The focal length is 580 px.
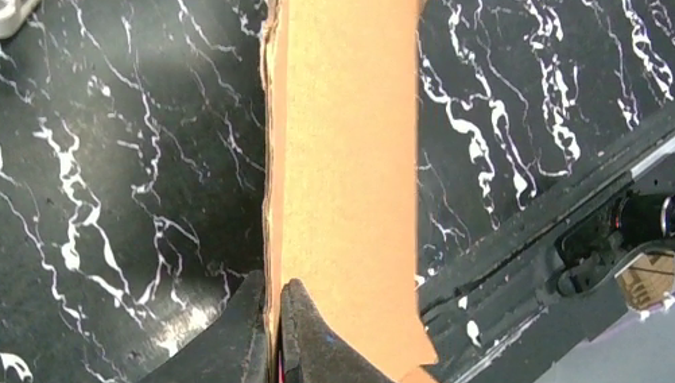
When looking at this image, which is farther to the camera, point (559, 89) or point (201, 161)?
point (559, 89)

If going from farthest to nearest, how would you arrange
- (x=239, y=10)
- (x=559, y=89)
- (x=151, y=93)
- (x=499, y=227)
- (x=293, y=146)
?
1. (x=559, y=89)
2. (x=499, y=227)
3. (x=239, y=10)
4. (x=151, y=93)
5. (x=293, y=146)

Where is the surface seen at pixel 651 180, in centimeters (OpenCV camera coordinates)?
(34.4, -1.2, 67.2)

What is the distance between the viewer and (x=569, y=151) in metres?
0.639

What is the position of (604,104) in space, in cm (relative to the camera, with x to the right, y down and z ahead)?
(28.8, -9.4, 66.3)

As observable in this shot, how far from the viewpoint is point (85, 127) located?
1.432 ft

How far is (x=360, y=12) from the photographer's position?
0.672ft

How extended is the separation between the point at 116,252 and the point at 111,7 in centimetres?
19.3

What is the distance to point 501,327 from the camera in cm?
59.1

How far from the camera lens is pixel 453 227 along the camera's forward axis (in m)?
0.573

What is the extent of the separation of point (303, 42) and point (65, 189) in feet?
1.052

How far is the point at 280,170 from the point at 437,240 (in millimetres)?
419

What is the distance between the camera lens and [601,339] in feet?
2.108

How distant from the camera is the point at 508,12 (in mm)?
614

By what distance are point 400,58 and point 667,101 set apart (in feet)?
1.963

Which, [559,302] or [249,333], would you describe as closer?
[249,333]

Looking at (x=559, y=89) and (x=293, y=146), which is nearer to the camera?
(x=293, y=146)

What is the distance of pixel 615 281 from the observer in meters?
0.656

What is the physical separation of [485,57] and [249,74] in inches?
9.70

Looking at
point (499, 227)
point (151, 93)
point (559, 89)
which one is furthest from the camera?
point (559, 89)

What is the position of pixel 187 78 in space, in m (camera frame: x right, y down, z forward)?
(-0.123, -0.092, 0.473)

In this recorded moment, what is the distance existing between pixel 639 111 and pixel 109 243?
22.98 inches

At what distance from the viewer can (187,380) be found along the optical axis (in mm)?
78
